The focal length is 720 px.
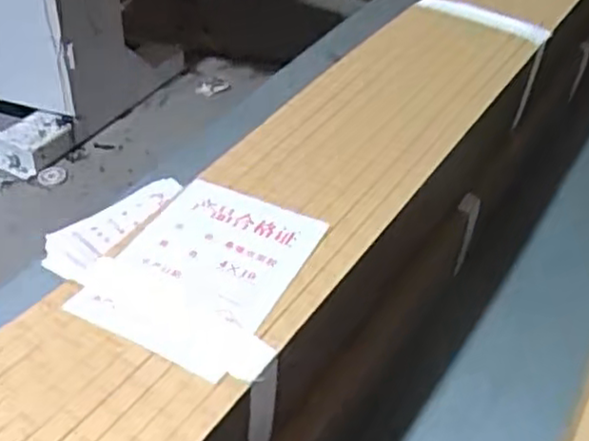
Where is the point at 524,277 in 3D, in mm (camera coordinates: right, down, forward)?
(182, 45, 573)

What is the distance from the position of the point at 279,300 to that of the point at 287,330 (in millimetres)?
17

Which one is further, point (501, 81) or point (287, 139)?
point (501, 81)

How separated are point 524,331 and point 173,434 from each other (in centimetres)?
34.9

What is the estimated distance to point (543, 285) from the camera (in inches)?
22.44

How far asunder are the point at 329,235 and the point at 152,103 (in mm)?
2218

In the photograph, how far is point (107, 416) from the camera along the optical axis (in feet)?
0.856

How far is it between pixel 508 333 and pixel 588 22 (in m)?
0.342

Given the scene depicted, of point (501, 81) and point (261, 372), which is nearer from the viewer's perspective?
point (261, 372)

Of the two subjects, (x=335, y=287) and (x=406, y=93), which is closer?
(x=335, y=287)

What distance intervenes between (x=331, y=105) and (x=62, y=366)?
0.228 metres

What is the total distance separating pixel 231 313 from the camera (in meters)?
0.305

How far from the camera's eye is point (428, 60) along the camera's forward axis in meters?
0.480

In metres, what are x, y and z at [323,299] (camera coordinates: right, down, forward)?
(0.013, 0.035, 0.315)

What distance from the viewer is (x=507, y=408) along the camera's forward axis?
1.586 ft

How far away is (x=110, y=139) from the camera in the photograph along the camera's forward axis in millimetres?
2047

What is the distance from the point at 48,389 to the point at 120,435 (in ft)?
0.115

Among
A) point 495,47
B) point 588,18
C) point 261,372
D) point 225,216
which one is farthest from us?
point 588,18

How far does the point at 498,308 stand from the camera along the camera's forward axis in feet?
1.791

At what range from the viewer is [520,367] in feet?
1.669

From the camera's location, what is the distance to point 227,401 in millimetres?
271

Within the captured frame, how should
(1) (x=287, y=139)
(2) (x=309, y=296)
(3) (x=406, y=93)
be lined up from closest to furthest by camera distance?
(2) (x=309, y=296), (1) (x=287, y=139), (3) (x=406, y=93)

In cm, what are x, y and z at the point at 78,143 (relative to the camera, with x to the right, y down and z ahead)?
(-62.3, -22.4, 204.0)
